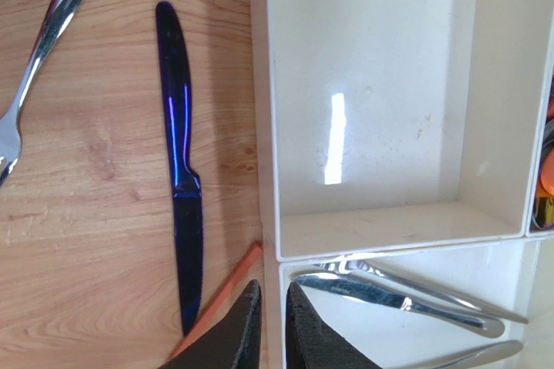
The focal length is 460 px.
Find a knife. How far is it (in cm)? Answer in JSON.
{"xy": [172, 50], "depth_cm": 26.9}
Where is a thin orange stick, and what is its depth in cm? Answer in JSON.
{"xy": [255, 250], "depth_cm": 32.0}
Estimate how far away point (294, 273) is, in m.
0.330
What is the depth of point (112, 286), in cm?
31.5
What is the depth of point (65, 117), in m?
0.274
